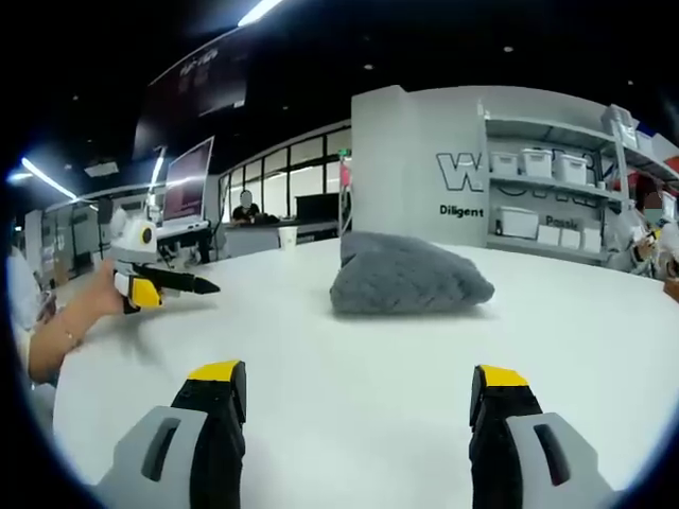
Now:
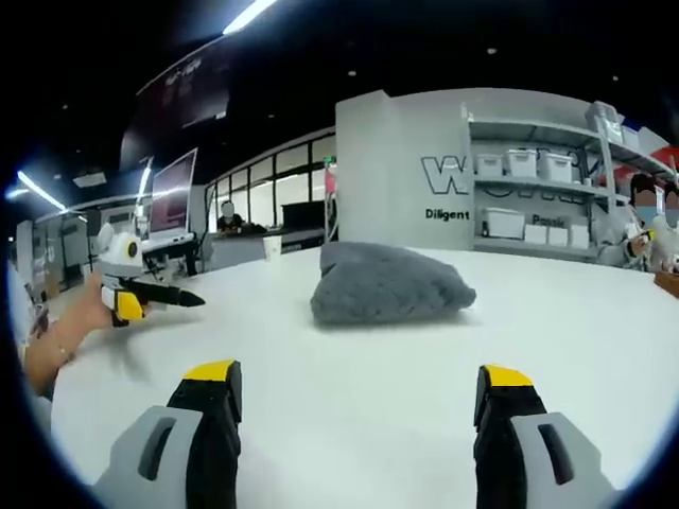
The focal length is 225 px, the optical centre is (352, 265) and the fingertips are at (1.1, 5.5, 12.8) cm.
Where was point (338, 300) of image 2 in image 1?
[357, 289]
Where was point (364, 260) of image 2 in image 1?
[383, 250]
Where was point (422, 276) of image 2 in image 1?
[442, 268]
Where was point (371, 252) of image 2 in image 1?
[390, 243]
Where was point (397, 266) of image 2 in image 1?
[416, 257]
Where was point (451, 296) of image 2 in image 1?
[469, 289]
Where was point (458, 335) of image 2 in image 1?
[476, 329]
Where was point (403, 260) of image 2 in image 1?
[422, 251]
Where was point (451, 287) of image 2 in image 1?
[469, 281]
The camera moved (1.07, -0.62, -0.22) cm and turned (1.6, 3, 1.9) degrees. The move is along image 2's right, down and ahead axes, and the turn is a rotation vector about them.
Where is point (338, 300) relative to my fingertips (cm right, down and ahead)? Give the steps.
Match in image 1: (357, 289)
Lens distortion: small
Corrected for the turn = (357, 289) rotated by (-1.6, -3, -1.9) degrees = (346, 295)
Parallax in x = 346 − 338 = 8 px, too small to triangulate
Depth ≈ 27.7 cm
Right of the camera = (x − centre x) × depth / focal length = (338 − 352) × 27.7 / 225 = -1.7 cm
Down from the camera = (y − centre y) × depth / focal length = (300 − 265) × 27.7 / 225 = 4.3 cm
From the fingertips = (right, down, depth) − fingertips = (-1.7, 4.3, 27.7) − (1.1, 5.5, 12.8) = (-2.8, -1.2, 14.9) cm
Between the fingers? no
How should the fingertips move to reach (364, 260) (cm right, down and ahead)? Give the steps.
Match in image 1: (383, 250)
Lens distortion: small
Corrected for the turn = (383, 250) rotated by (-1.6, -3, -1.9) degrees = (371, 256)
Parallax in x = 371 − 364 = 7 px, too small to triangulate
Depth ≈ 31.2 cm
Right of the camera = (x − centre x) × depth / focal length = (364 − 352) × 31.2 / 225 = 1.7 cm
Down from the camera = (y − centre y) × depth / focal length = (260 − 265) × 31.2 / 225 = -0.7 cm
From the fingertips = (right, down, depth) − fingertips = (1.7, -0.7, 31.2) − (1.1, 5.5, 12.8) = (0.6, -6.2, 18.4) cm
Between the fingers? no
